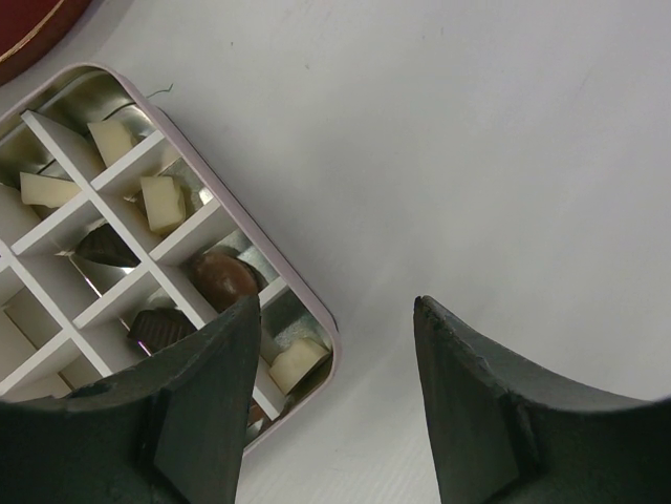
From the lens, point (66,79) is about 196 mm away.
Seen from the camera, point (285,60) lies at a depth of 257 mm.
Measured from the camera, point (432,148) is 258 mm away.
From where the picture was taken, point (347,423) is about 254 mm away.
